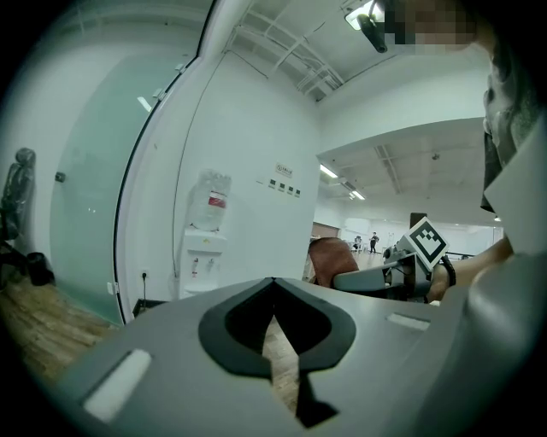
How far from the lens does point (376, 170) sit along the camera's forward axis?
315.8 cm

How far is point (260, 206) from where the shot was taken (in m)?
1.319

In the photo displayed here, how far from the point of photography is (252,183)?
4.121 feet

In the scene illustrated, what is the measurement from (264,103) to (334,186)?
13.030 ft

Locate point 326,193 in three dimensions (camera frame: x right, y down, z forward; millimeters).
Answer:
(2063, -906, 4672)

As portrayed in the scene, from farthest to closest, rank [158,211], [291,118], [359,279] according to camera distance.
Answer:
[291,118], [158,211], [359,279]

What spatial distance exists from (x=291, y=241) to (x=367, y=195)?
5.402m

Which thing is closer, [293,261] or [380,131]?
[380,131]

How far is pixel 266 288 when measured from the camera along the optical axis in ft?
0.303

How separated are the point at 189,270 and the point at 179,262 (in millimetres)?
289

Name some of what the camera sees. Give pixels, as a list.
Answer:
- water dispenser (202,247)

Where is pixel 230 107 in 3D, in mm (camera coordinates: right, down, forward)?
(-431, -1118, 1041)

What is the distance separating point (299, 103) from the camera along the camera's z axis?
59.69 inches

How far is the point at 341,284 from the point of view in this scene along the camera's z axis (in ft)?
0.535

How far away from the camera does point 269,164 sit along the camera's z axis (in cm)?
133.7

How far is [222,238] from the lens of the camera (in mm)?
867

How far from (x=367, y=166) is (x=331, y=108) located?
7.945 ft

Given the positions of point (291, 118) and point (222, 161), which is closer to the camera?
point (222, 161)
